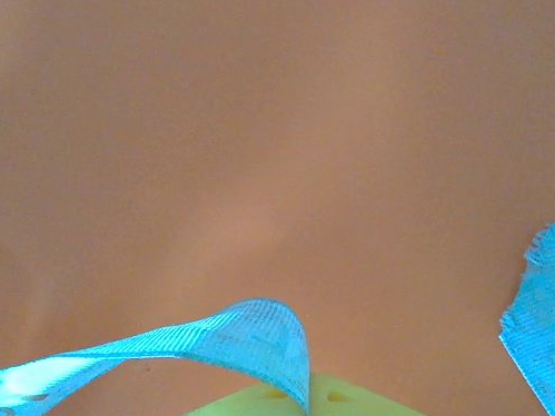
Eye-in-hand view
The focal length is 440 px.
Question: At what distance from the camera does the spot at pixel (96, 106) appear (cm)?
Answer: about 16.0cm

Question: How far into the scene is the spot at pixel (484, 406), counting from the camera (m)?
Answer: about 0.112m

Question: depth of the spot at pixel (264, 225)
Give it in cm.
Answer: about 14.4cm

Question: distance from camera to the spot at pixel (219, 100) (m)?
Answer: about 0.153m

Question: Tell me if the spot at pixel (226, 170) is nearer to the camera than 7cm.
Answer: no

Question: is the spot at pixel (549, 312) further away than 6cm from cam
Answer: yes

